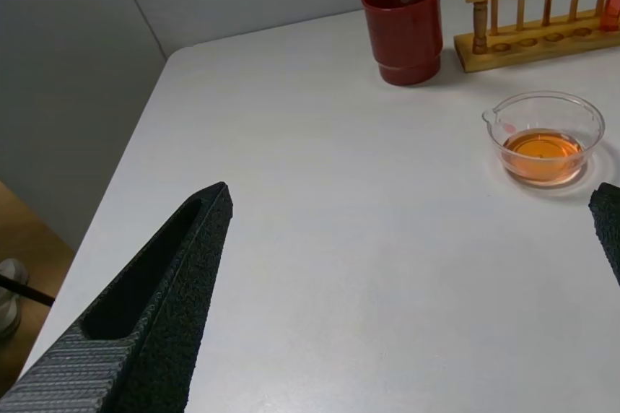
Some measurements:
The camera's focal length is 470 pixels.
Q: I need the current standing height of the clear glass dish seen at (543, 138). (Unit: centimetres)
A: It stands 3.0 centimeters high.
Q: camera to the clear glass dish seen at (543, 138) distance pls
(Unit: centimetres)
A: 40.6 centimeters or so.
